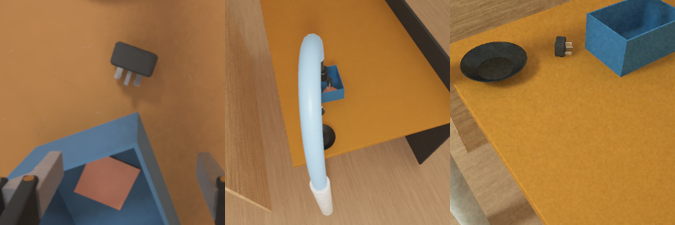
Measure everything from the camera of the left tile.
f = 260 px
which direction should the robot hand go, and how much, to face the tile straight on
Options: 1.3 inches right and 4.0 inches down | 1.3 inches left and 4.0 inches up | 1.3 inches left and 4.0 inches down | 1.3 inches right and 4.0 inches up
1.3 inches left and 4.0 inches down
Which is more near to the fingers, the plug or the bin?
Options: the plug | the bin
the plug
